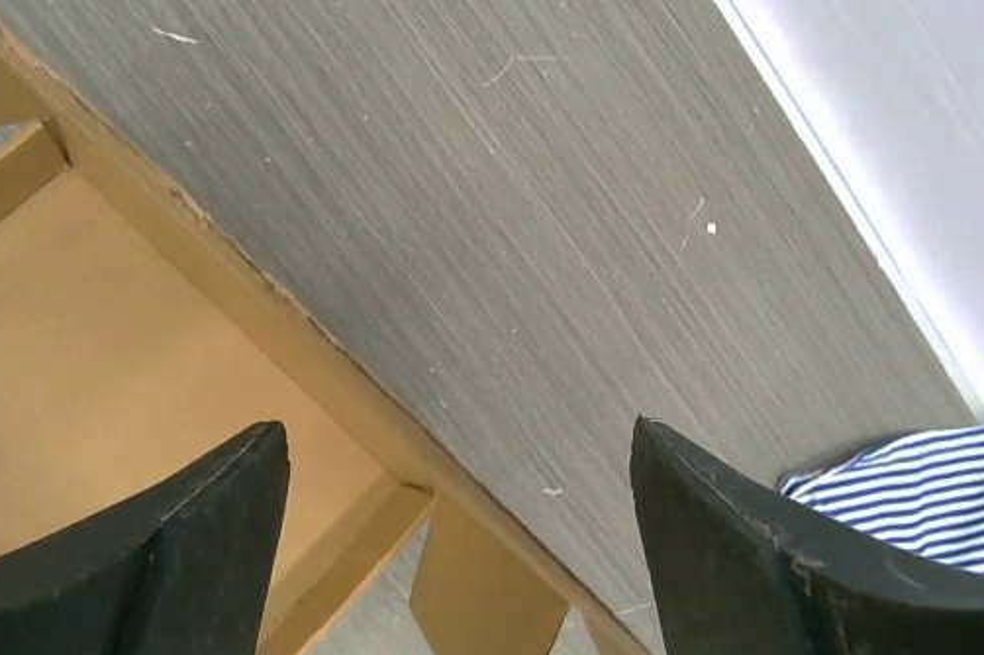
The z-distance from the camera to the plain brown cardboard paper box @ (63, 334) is 15.6 inches.
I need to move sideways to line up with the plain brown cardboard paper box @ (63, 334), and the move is 8.1 inches to the left.
